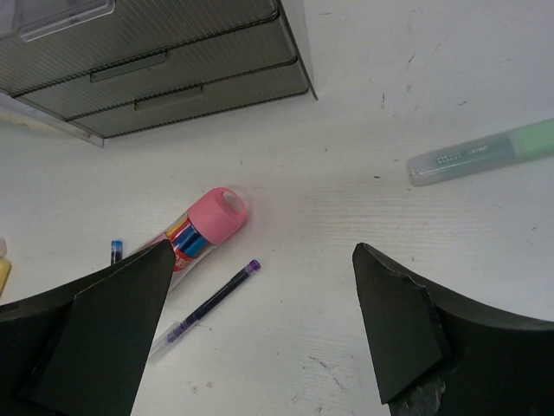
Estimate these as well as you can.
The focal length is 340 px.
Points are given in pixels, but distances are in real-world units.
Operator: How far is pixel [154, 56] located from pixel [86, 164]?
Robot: Roughly 0.203 meters
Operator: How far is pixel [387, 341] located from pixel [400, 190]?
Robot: Roughly 0.196 meters
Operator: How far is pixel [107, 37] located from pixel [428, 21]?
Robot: Roughly 0.263 meters
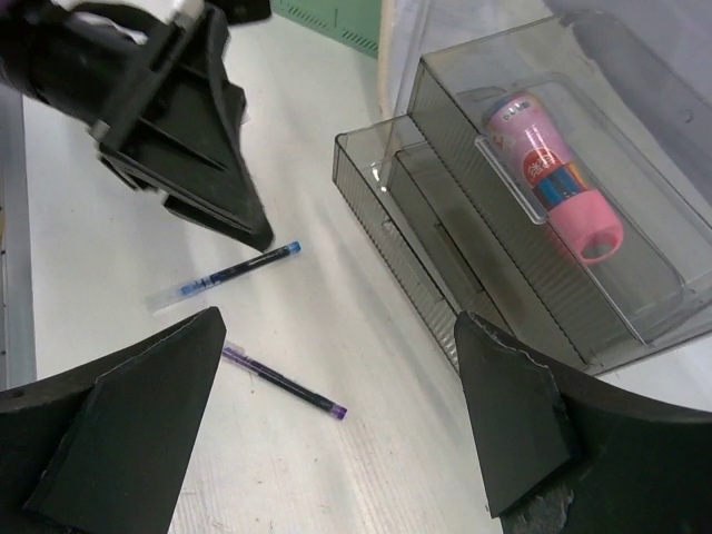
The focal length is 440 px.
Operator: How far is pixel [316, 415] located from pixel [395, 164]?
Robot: Roughly 0.238 meters
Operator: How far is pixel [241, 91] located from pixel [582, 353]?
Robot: Roughly 0.293 meters
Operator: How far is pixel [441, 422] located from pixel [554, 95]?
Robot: Roughly 0.310 meters
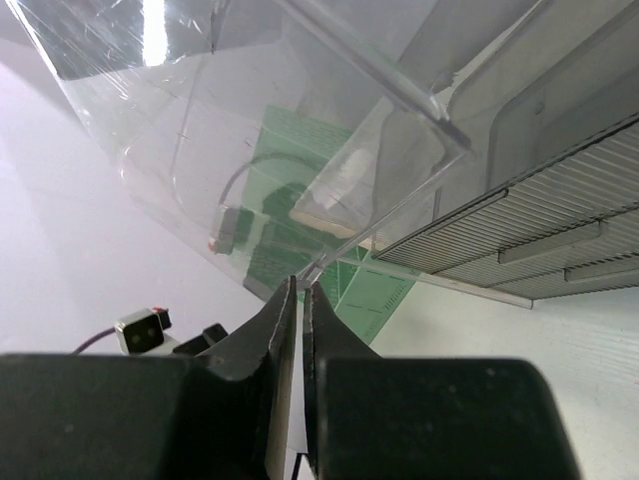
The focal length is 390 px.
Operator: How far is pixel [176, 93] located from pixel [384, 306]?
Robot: Roughly 0.493 meters
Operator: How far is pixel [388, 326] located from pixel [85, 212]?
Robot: Roughly 0.642 meters
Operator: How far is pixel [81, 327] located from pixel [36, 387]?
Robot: Roughly 0.853 meters
